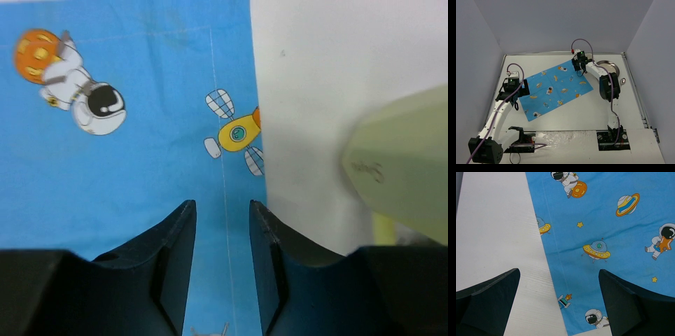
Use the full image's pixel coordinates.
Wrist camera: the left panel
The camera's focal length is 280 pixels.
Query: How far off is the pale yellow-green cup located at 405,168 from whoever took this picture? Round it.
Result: 13 cm
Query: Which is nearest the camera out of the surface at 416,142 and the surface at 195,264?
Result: the surface at 416,142
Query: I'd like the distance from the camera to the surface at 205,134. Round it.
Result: 20 cm
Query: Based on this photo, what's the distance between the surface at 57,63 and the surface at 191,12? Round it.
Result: 10 cm
